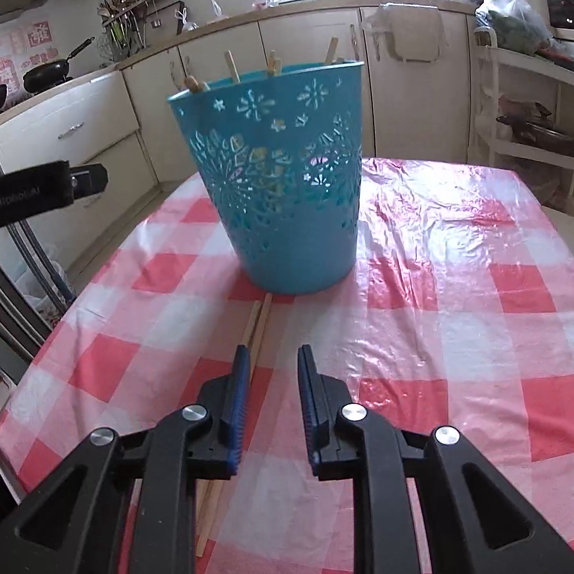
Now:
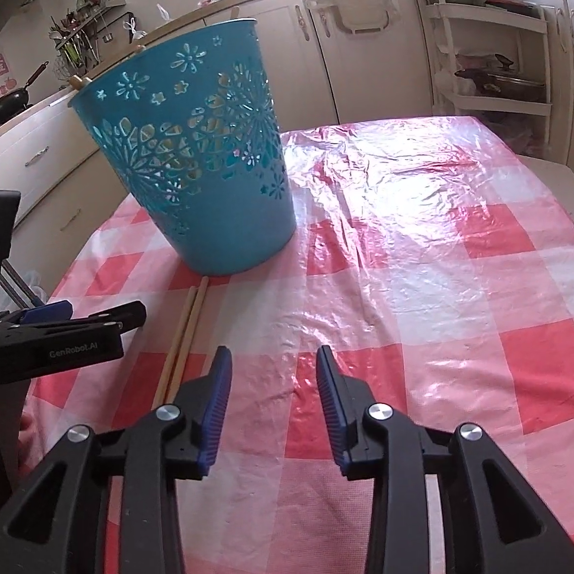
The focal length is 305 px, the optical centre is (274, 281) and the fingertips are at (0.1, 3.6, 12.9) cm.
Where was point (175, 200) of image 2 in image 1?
[266, 221]
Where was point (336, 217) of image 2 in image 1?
[393, 256]
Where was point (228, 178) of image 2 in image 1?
[319, 210]
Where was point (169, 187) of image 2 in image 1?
[263, 209]
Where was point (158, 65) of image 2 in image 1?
[286, 93]
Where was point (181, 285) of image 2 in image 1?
[242, 297]
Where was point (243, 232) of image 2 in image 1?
[317, 259]
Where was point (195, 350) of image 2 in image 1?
[261, 363]
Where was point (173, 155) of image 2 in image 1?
[278, 181]
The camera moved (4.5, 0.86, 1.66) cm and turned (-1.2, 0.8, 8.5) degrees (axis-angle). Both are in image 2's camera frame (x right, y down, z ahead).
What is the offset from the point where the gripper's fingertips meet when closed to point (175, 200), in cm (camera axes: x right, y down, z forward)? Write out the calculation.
In image 1: (266, 221)
Lens distortion: too large to triangulate
Estimated depth ≈ 17.1 cm
Right of the camera ≈ -5.9 cm
Down from the camera ≈ -4.9 cm
From the fingertips = (right, down, depth) - fingertips = (-5.9, -4.9, 17.1) - (0.1, 3.6, 12.9) = (-6.0, -8.5, 4.2) cm
If I closed now, would that point be between the fingertips? no
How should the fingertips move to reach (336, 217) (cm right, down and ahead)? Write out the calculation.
In image 1: (393, 256)
Lens distortion: too large to triangulate
Estimated depth ≈ 23.0 cm
Right of the camera ≈ 4.8 cm
Down from the camera ≈ -5.0 cm
From the fingertips = (right, down, depth) - fingertips = (4.8, -5.0, 23.0) - (0.1, 3.6, 12.9) = (4.7, -8.6, 10.1) cm
If I closed now, would that point be between the fingertips? no
